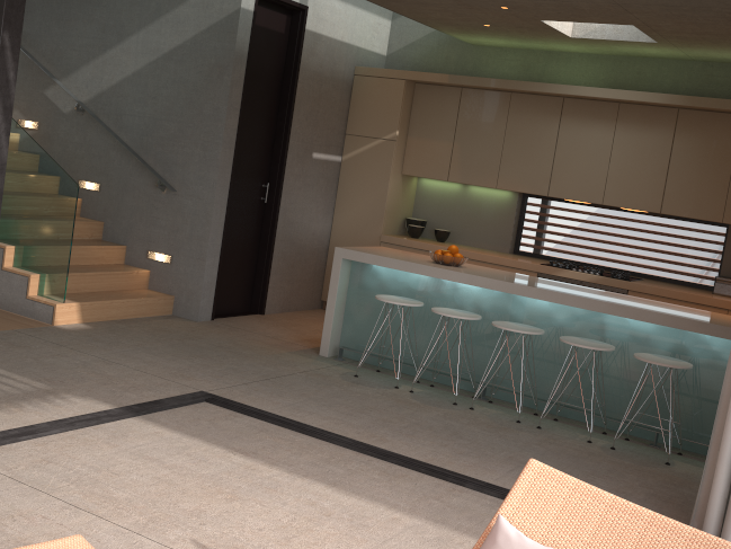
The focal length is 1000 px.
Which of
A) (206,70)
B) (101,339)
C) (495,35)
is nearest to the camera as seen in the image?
(101,339)

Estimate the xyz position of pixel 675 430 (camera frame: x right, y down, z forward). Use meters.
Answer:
(2.05, 1.03, 6.79)

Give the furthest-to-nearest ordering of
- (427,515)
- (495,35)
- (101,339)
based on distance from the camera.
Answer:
1. (495,35)
2. (101,339)
3. (427,515)

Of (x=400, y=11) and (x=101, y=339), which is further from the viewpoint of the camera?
(x=400, y=11)

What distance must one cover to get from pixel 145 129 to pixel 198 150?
66cm

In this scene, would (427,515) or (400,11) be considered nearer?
(427,515)

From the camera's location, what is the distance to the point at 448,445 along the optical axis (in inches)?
240

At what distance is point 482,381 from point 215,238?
9.57 ft

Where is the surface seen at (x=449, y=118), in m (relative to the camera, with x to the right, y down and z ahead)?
(0.84, -1.56, 10.01)

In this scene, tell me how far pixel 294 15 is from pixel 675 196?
3.85m

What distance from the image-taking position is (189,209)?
8780mm

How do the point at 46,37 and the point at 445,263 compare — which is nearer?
the point at 445,263

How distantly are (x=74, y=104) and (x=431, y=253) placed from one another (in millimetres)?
3956

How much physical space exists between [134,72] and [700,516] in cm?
627

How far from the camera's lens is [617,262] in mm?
9788

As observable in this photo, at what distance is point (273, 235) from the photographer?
9.54 m

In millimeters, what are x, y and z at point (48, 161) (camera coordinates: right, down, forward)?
(-2526, -899, 7785)

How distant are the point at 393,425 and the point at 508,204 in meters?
4.32

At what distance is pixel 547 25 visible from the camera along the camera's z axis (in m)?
8.33

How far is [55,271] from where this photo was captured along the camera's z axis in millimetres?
7776

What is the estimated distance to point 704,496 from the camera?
5.12 meters

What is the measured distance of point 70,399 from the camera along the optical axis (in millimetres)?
5764

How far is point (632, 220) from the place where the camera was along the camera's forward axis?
31.9ft
